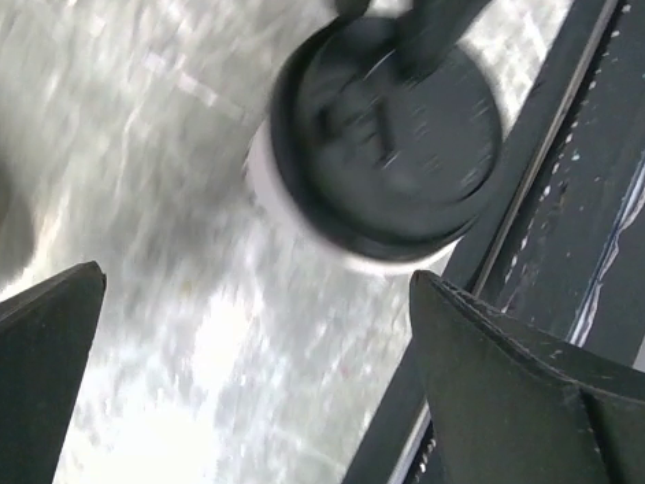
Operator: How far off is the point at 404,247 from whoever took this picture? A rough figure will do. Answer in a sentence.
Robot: Judging by eye, the point at 404,247 is 179 mm from the camera.
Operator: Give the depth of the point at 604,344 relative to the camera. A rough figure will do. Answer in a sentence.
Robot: In camera coordinates, the point at 604,344 has a depth of 373 mm.
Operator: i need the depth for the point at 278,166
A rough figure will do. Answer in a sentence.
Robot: From where the picture was taken, the point at 278,166 is about 177 mm away.
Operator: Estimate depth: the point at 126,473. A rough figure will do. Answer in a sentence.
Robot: The point at 126,473 is at a depth of 272 mm.
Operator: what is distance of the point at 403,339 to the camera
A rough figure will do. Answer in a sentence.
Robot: The distance between the camera and the point at 403,339 comes out to 326 mm.
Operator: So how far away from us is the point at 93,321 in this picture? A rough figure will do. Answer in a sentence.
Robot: The distance between the lens and the point at 93,321 is 141 mm.
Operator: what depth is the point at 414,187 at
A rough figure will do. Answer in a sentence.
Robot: From the viewpoint of this photo, the point at 414,187 is 179 mm away.
